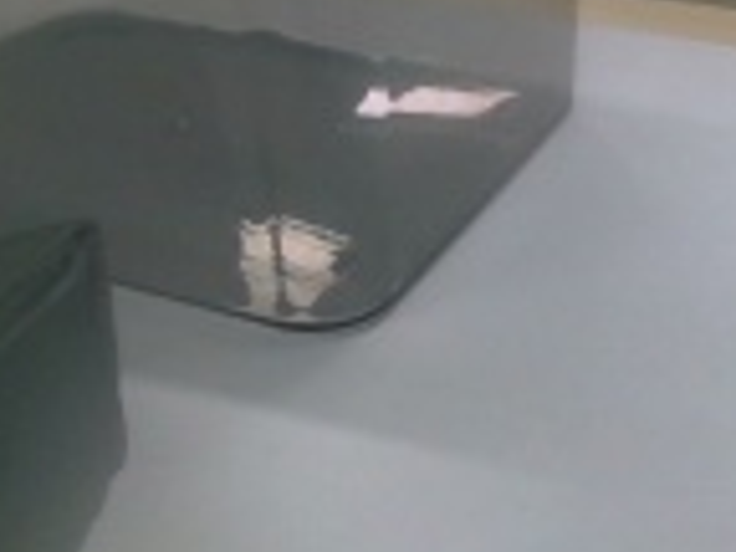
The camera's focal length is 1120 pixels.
camera-to-spot at column 656, row 370 distance: 25 cm
the spot at column 437, row 411 distance from the box seen at column 115, row 17: 11 cm
measured depth of the spot at column 360, row 155: 25 cm
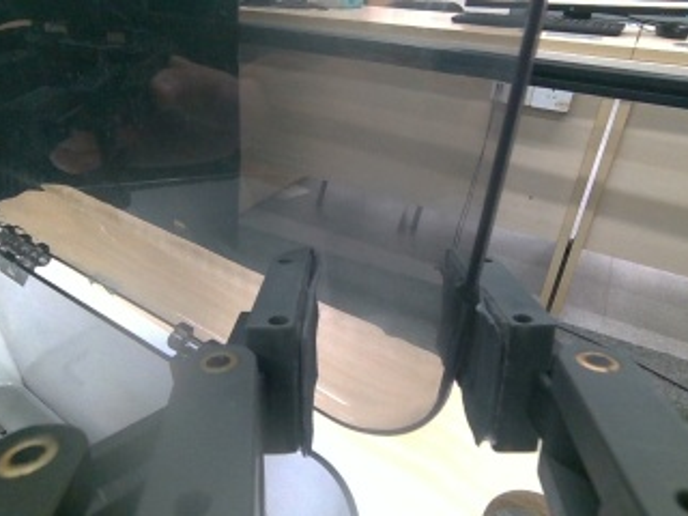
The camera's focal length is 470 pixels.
camera-to-lid seen at column 209, row 130 distance: 12 cm
the spot at column 261, row 334 distance from the lid seen at column 209, row 130: 7 cm
measured depth of the spot at column 261, row 334: 7 cm
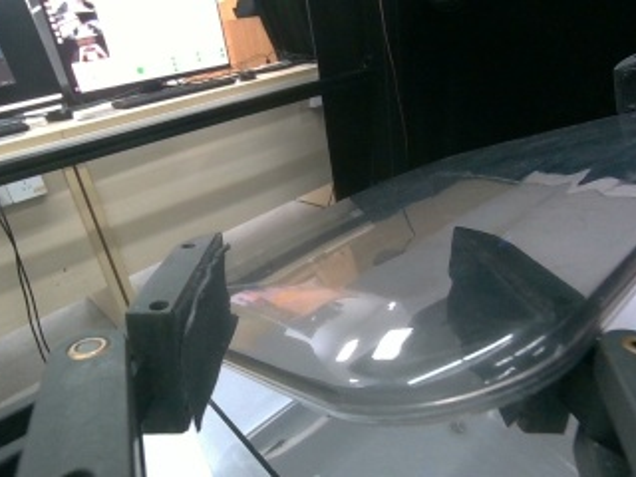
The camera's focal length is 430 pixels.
camera-to-spot at column 62, row 175 distance: 117 cm
the spot at column 130, row 249 distance from the spot at column 183, row 438: 124 cm
measured depth of the spot at column 130, row 249: 136 cm
